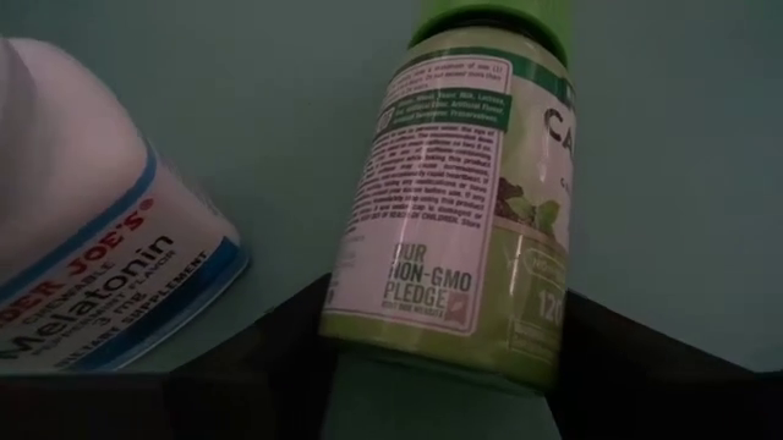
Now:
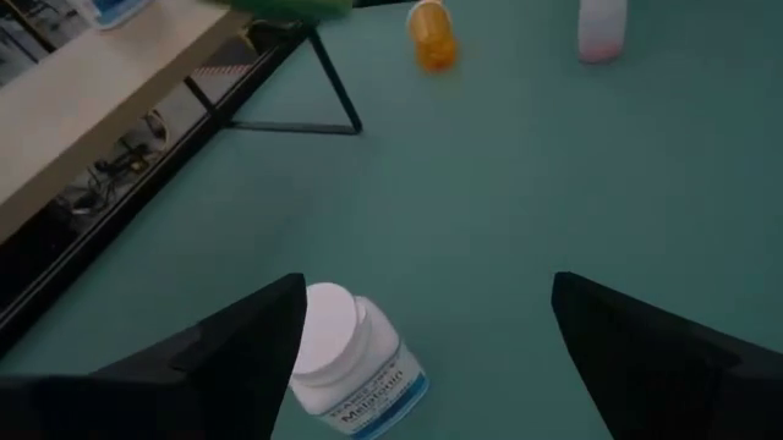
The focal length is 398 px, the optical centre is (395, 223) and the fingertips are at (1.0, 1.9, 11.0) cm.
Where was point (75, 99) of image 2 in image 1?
out of view
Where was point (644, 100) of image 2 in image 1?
out of view
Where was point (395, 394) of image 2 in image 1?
[163, 284]
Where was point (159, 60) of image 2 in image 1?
out of view
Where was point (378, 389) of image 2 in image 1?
[100, 279]
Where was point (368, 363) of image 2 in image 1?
[35, 210]
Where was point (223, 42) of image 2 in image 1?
out of view
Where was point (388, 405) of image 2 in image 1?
[147, 305]
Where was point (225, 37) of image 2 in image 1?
out of view
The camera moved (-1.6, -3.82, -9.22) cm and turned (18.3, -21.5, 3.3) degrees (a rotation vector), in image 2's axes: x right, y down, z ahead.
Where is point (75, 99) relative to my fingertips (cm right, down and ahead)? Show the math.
In image 1: out of view, so can't triangulate
Depth ~ 22.2 cm
Right of the camera ~ -18.1 cm
Down from the camera ~ -7.0 cm
Offset = (right, down, depth) - fingertips = (-18.1, -7.0, 22.2) - (1.0, 1.9, 11.0) = (-19.1, -8.9, 11.2) cm
Is that point where the fingertips would close? no
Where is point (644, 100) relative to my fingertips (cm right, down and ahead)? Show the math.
In image 1: out of view, so can't triangulate
Depth ~ 28.4 cm
Right of the camera ~ 18.0 cm
Down from the camera ~ -8.9 cm
Offset = (right, down, depth) - fingertips = (18.0, -8.9, 28.4) - (1.0, 1.9, 11.0) = (17.0, -10.8, 17.4) cm
Is that point where the fingertips would close? no
